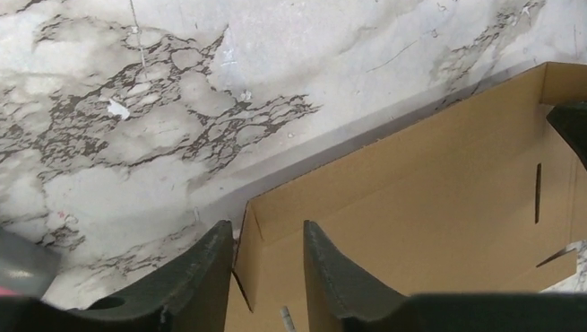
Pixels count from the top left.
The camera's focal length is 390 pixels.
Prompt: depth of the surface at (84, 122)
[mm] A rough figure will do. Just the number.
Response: 154

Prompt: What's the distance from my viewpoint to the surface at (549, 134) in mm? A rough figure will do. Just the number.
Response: 257

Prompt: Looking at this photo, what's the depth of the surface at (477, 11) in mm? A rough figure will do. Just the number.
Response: 224

